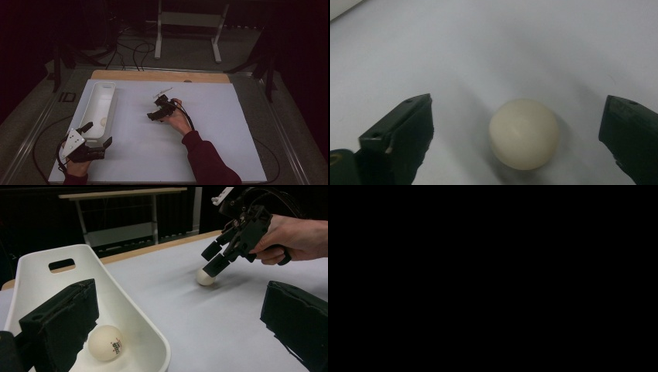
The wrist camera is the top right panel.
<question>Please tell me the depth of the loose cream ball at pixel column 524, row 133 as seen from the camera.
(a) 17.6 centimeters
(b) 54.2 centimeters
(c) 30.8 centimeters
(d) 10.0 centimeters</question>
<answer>d</answer>
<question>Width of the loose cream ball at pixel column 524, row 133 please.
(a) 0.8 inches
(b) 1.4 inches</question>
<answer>b</answer>
